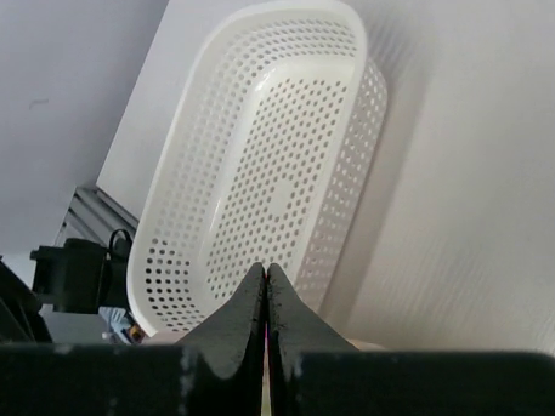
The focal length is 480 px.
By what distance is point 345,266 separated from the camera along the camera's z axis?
0.451m

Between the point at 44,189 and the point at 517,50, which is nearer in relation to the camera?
the point at 517,50

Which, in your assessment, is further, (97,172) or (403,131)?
(97,172)

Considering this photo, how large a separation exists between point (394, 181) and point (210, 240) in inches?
9.91

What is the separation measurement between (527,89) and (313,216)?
0.193 meters

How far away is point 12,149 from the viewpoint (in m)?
0.789

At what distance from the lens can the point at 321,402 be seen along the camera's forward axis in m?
0.037

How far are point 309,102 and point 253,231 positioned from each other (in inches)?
6.26

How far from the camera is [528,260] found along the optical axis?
343 mm

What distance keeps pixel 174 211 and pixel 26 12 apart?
443 millimetres

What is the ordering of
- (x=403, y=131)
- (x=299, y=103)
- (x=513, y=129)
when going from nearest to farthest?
(x=513, y=129) < (x=403, y=131) < (x=299, y=103)

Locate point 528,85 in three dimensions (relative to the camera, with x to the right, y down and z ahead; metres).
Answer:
(0.195, -0.095, 0.373)

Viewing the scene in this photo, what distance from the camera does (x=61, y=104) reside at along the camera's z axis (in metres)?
0.815

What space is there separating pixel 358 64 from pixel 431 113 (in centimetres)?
8.8

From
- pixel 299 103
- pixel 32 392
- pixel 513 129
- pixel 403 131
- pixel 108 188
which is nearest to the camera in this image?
pixel 32 392

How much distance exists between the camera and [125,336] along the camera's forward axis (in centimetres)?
67.0

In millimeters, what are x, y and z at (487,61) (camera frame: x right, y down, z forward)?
(175, -123, 401)

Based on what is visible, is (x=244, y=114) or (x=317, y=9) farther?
(x=244, y=114)

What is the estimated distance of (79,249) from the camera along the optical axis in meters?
0.564

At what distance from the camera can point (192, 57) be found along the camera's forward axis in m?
0.745

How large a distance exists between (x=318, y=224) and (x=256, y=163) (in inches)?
8.11

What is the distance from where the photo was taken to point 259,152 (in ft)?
1.888

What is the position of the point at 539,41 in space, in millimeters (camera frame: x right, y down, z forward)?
(205, -130, 375)
